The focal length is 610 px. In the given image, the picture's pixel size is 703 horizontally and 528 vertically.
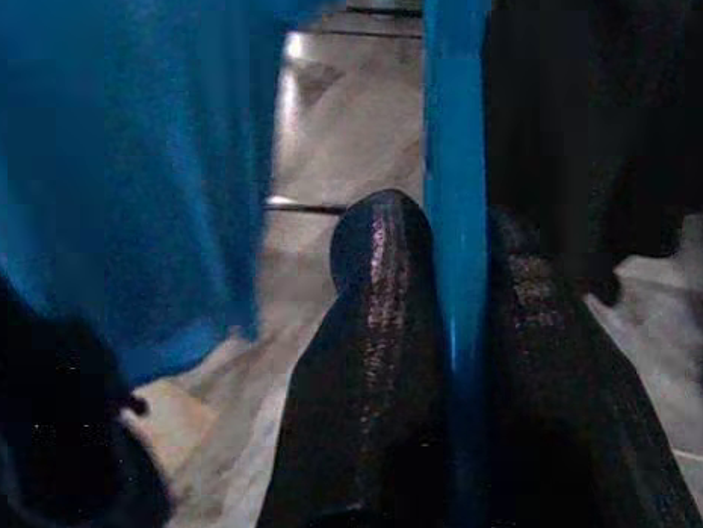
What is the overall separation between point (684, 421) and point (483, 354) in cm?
93.8

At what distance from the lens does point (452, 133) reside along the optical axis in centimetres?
7.1

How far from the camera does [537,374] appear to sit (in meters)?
0.059

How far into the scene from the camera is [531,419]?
0.188ft

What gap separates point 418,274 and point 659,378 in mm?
957

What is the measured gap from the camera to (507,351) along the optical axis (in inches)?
2.44

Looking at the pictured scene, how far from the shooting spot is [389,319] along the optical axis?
64 mm

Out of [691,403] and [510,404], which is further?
[691,403]

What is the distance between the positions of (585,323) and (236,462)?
0.836 meters

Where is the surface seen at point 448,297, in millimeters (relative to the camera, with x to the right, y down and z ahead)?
(11, 4, 67)

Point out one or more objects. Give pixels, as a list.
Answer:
- blue hanger [455, 94]

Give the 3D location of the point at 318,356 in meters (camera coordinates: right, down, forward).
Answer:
(-0.003, 0.009, 0.064)

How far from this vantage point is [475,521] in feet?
0.214

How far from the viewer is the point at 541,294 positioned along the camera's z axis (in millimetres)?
66

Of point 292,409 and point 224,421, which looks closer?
point 292,409

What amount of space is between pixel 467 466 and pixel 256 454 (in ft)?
2.714

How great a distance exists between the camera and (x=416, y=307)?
0.214ft
